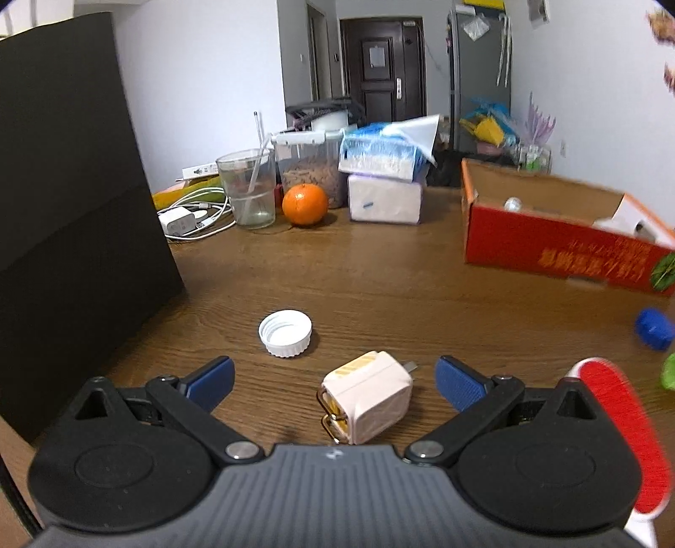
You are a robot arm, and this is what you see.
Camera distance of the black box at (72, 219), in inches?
7.4 inches or so.
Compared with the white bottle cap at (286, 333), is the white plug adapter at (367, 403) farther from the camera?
no
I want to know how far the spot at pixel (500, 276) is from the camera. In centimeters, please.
The spot at pixel (500, 276) sits about 30.4 centimeters away.
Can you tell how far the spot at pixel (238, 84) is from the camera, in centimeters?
Approximately 224.1 centimeters.
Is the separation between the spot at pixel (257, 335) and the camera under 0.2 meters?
no
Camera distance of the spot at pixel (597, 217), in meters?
0.411 meters.
